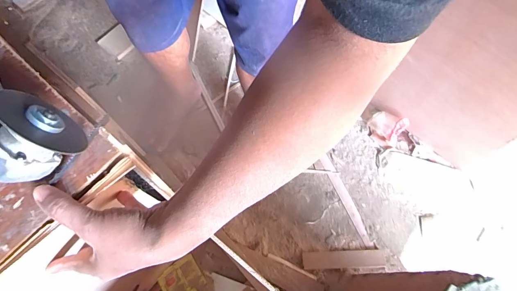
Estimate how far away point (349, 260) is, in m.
0.83
